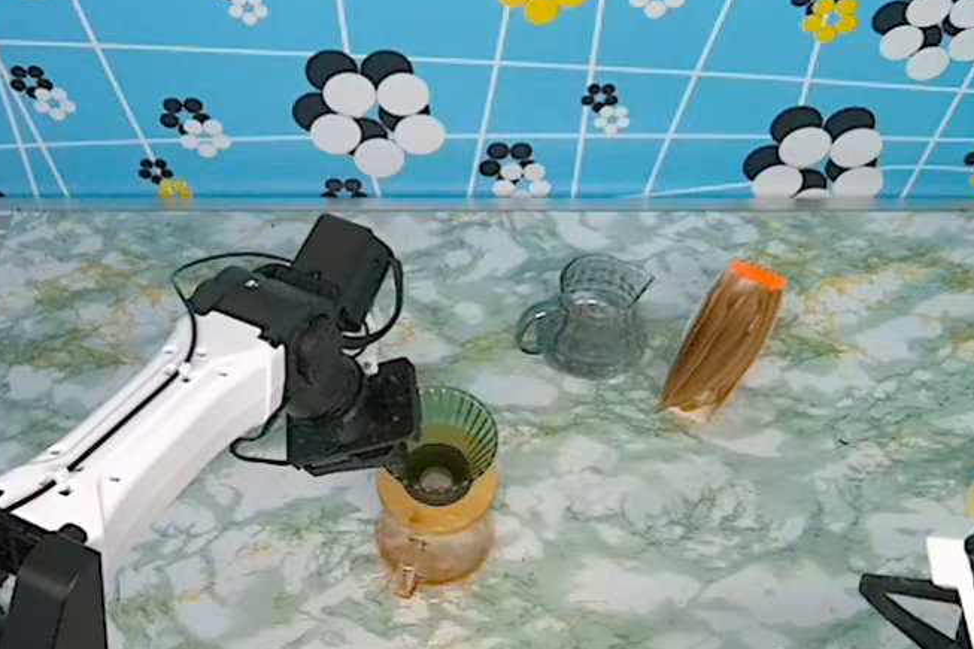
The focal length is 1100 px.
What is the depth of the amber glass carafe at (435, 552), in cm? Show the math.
Opposite edges: (379, 552), (491, 552)
Real span: about 9.8 cm
Span in the image = 491 - 379 = 112 px
Distance = focal length * real span / span in the image = 1100 * 9.8 / 112 = 96.2 cm
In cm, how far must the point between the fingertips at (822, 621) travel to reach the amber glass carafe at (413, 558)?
39.8
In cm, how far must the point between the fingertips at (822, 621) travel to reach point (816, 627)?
29.8
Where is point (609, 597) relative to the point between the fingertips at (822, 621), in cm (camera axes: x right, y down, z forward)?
-7.7, 6.3, 28.9
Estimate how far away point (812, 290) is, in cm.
115.3
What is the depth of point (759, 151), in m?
1.224
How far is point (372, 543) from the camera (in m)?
0.967
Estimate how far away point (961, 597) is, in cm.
55.2
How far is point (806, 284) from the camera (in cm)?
115.5
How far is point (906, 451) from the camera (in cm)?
102.6
